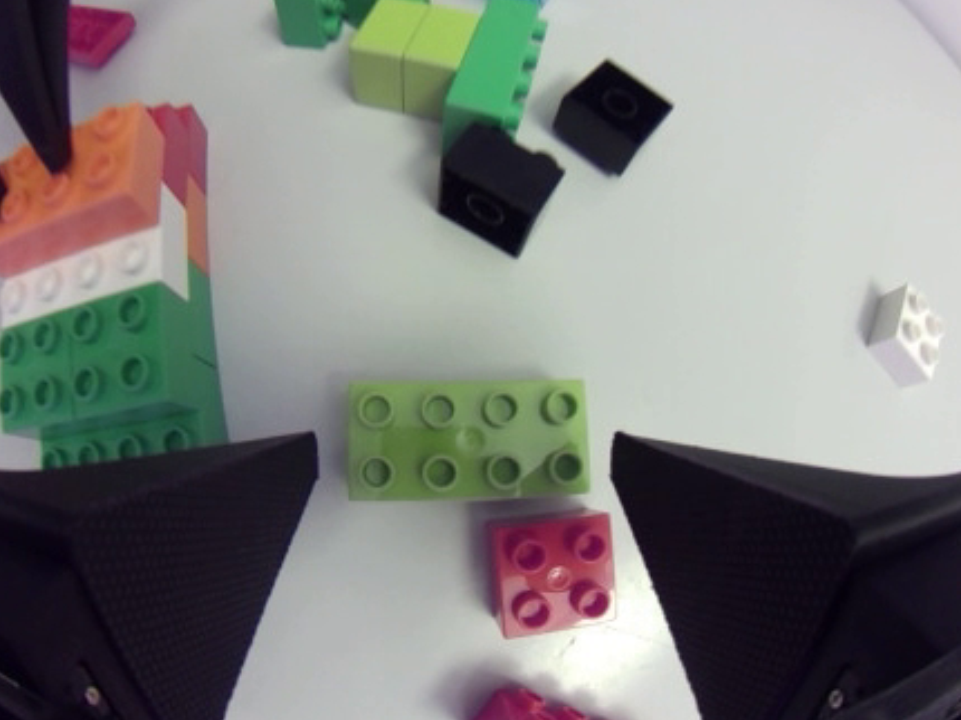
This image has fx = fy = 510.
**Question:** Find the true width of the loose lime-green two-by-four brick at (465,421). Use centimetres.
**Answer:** around 3.0 cm

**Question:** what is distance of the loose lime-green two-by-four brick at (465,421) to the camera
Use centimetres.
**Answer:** around 12.8 cm

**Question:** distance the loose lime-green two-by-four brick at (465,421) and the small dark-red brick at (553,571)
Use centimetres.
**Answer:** around 4.6 cm

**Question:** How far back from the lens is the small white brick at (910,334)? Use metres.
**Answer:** around 0.152 m

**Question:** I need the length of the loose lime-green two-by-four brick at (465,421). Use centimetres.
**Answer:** around 6.2 cm

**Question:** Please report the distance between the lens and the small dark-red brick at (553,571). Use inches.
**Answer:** around 4.6 in

